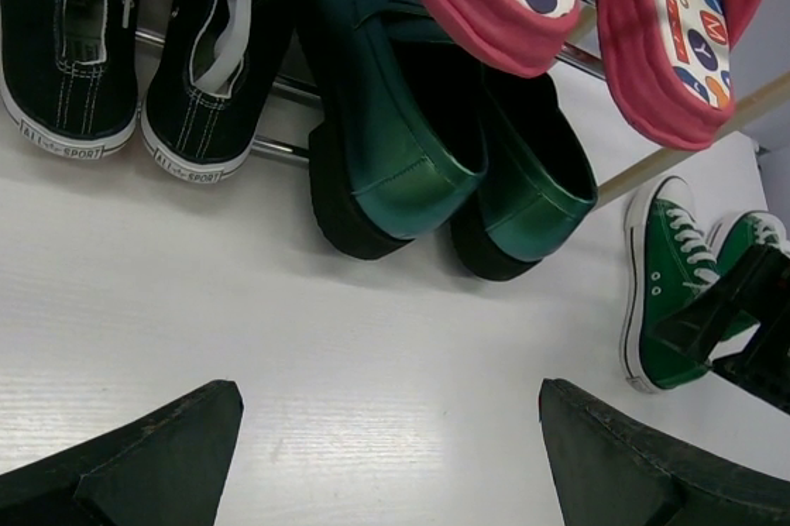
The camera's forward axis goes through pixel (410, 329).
1. how far is the dark teal slip-on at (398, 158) from the camera along each axis (x right, y up, z forward)? give three numbers in cm.
(-0.7, 10.0, 32.2)
